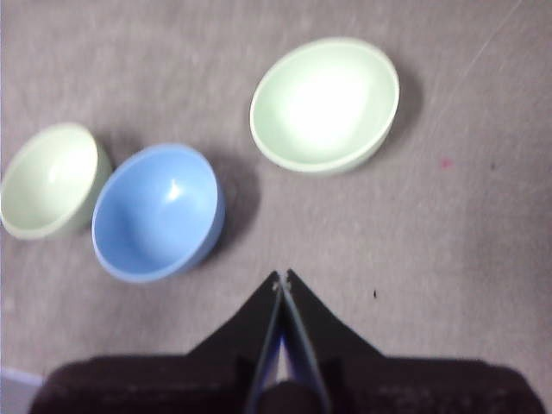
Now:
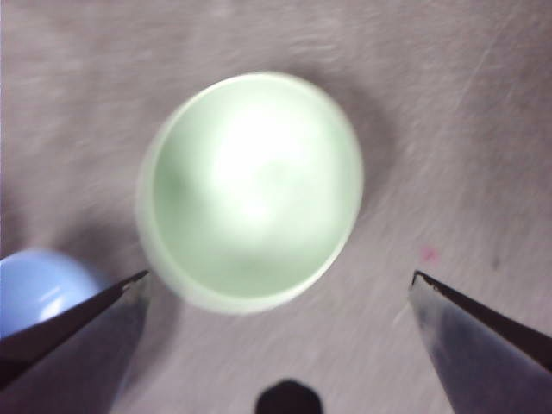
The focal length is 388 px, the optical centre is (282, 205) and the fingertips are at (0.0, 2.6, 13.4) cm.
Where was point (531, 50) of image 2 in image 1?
[516, 42]
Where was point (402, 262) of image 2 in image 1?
[426, 168]
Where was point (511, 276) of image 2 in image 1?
[504, 173]
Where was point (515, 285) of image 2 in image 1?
[506, 180]
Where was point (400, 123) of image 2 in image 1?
[427, 84]
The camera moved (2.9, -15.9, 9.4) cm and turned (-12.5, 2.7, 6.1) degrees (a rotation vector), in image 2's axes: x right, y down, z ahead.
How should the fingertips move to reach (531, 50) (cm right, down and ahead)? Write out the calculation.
In image 1: (516, 42)
Lens distortion: small
Without the rotation = (516, 42) rotated by (12.5, -2.7, -6.1) degrees = (496, -90)
Parallax in y = -90 − 50 = -140 px
Pixels from centre = -90 − 205 = -295 px
Depth = (focal length × move down − pixels from centre × move ahead) ÷ parallax = (388 × (-15.9) − (-295) × 9.4) ÷ (-140) = (-6169.2 − (-2773)) ÷ (-140) = -3396.2 ÷ (-140) = 24.3 cm
Right of the camera = (x − centre x) × depth ÷ focal length = (531 − 282) × 24.3 ÷ 388 = 15.6 cm
Down from the camera = (y − centre y) × depth ÷ focal length = (50 − 205) × 24.3 ÷ 388 = -9.7 cm
Offset = (right, down, depth) − fingertips = (15.6, -9.7, 24.3) − (0.0, 2.6, 13.4) = (15.6, -12.3, 10.9) cm
Is that point where the fingertips would close? no
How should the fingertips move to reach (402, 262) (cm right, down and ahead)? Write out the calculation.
In image 1: (426, 168)
Lens distortion: small
Without the rotation = (426, 168) rotated by (12.5, -2.7, -6.1) degrees = (403, 66)
Parallax in y = 66 − 262 = -196 px
Pixels from centre = 66 − 205 = -139 px
Depth = (focal length × move down − pixels from centre × move ahead) ÷ parallax = (388 × (-15.9) − (-139) × 9.4) ÷ (-196) = (-6169.2 − (-1306.6)) ÷ (-196) = -4862.6 ÷ (-196) = 24.8 cm
Right of the camera = (x − centre x) × depth ÷ focal length = (402 − 282) × 24.8 ÷ 388 = 7.7 cm
Down from the camera = (y − centre y) × depth ÷ focal length = (262 − 205) × 24.8 ÷ 388 = 3.6 cm
Offset = (right, down, depth) − fingertips = (7.7, 3.6, 24.8) − (0.0, 2.6, 13.4) = (7.7, 1.0, 11.4) cm
Is that point where the fingertips would close? no
